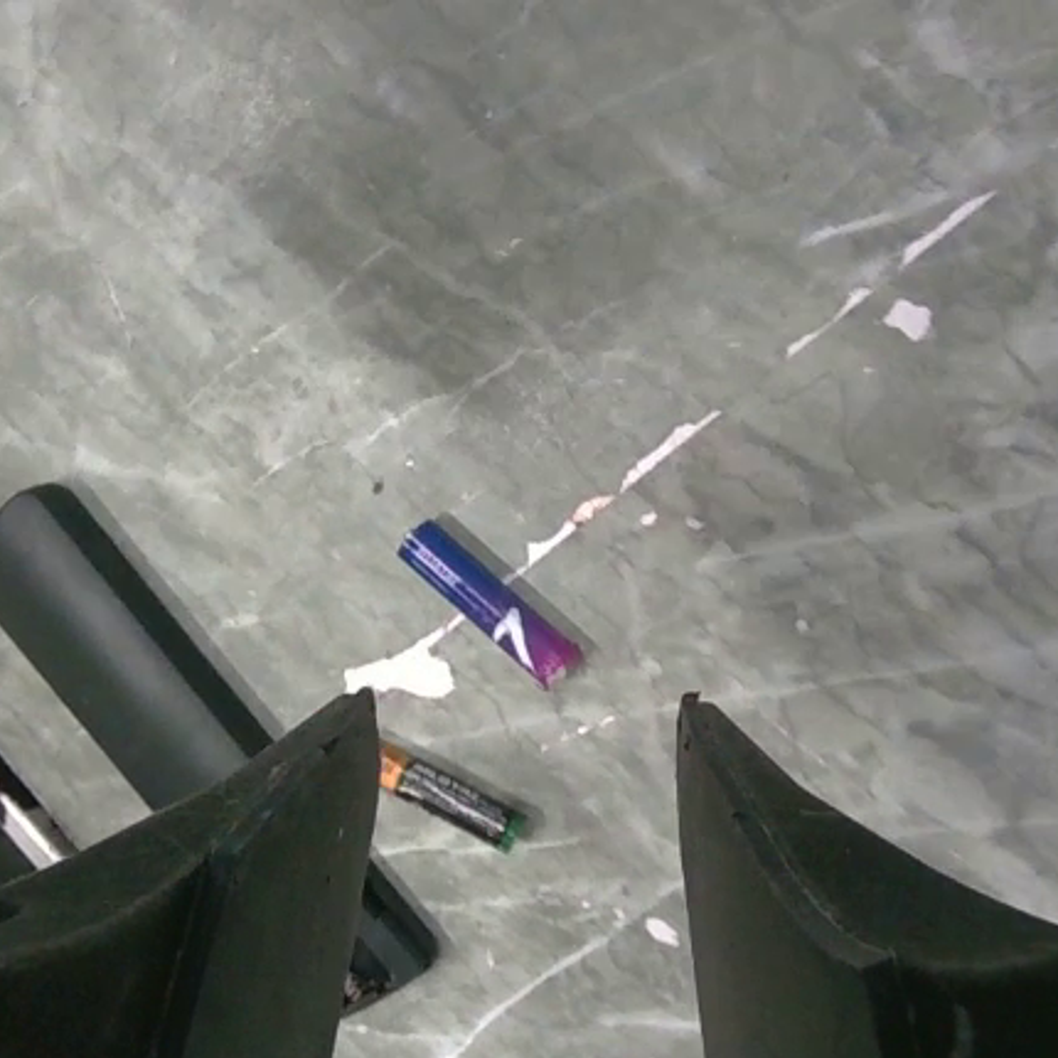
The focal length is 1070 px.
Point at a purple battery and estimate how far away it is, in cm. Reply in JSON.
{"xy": [532, 640], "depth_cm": 21.9}
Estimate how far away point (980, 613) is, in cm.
19.7
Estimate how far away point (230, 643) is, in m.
0.256
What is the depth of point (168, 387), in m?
0.239
